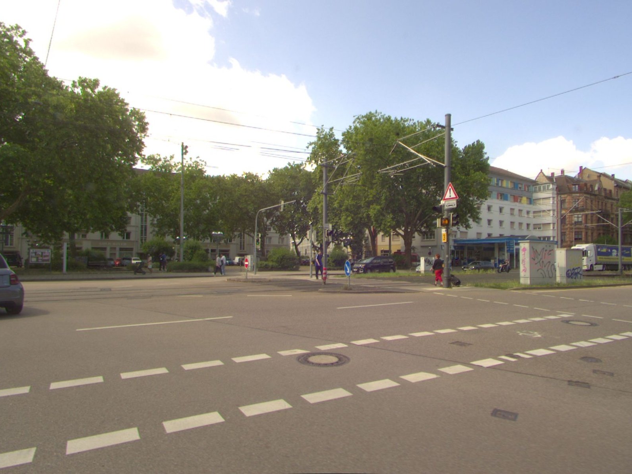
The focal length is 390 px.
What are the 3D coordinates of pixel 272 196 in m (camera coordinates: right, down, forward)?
(-7.62, -6.88, 69.50)

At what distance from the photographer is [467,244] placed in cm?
7292

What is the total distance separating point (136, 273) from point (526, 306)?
28634 mm

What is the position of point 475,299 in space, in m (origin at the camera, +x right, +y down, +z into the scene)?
(5.65, 2.12, 13.46)

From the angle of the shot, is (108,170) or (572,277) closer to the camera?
(572,277)

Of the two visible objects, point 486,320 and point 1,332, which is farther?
point 486,320

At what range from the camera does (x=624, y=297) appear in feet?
50.9

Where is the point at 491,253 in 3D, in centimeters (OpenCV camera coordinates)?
(3618, 334, 7842)

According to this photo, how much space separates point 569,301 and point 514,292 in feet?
8.94

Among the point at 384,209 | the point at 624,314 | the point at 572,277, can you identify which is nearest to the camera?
the point at 624,314

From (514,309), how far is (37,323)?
12.0 metres

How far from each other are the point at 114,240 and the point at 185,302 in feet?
256

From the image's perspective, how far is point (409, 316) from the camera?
9704 mm

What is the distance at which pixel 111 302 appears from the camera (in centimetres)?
1148

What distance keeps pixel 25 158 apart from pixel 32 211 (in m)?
13.3

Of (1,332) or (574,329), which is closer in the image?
(1,332)

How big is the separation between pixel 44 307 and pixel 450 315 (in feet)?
35.3

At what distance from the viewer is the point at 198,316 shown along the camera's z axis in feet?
30.1

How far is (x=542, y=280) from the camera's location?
18394 millimetres

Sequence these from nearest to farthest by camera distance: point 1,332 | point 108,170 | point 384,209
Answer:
point 1,332 → point 108,170 → point 384,209

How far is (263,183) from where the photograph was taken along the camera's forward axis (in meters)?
68.9

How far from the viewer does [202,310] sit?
1018 cm

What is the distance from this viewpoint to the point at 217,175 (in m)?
68.7
